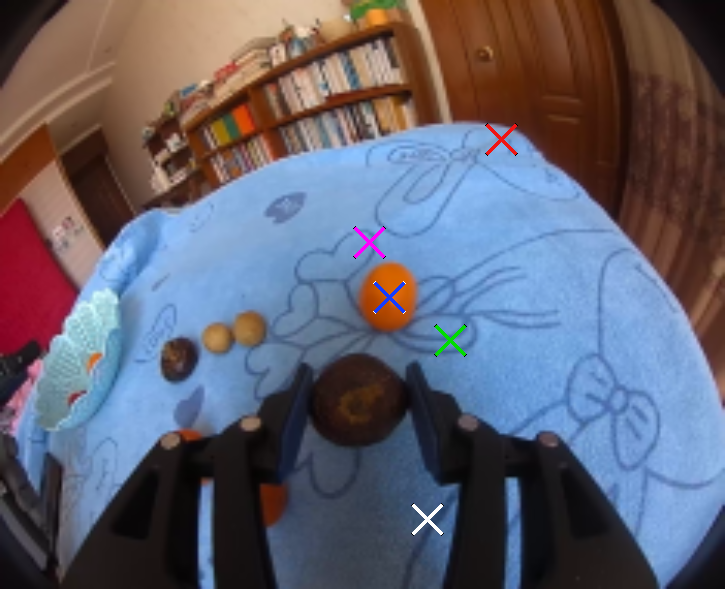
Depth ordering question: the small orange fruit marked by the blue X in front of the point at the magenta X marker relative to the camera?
yes
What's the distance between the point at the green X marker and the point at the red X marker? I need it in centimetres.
~33.1 cm
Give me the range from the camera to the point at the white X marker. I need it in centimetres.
~9.4 cm
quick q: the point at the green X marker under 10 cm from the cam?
no
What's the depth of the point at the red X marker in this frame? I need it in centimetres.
~31.4 cm
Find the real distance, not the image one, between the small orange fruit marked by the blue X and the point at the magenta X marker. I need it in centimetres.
~9.6 cm
